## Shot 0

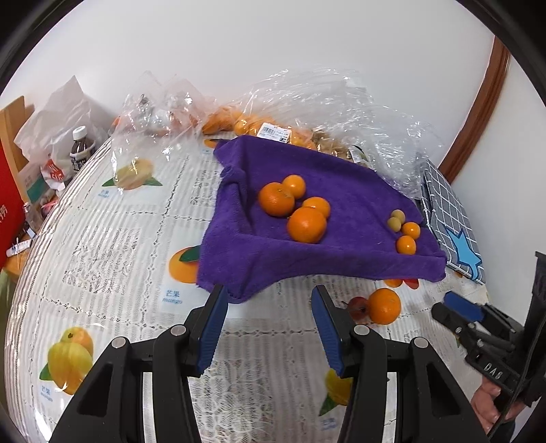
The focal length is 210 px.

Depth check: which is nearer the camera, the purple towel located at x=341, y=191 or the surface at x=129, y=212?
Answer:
The closer one is the surface at x=129, y=212.
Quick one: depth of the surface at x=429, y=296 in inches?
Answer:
The camera is 9.5 inches from the surface at x=429, y=296.
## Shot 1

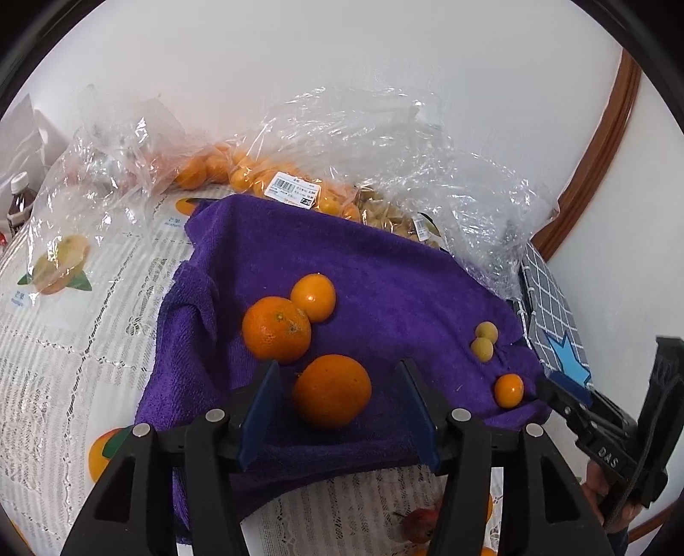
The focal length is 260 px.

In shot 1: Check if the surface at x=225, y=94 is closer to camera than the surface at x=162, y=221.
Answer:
no
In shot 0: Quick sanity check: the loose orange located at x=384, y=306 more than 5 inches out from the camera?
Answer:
yes
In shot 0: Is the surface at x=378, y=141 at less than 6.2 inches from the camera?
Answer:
no
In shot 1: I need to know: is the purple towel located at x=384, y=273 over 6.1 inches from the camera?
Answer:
yes
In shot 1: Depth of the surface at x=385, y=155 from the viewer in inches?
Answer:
12.8 inches, roughly.
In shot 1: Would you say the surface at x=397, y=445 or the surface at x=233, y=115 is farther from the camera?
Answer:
The surface at x=233, y=115, I'd say.
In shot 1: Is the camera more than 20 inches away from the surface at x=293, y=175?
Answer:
no
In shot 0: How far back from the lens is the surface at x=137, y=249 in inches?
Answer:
It's roughly 6.9 inches from the lens.
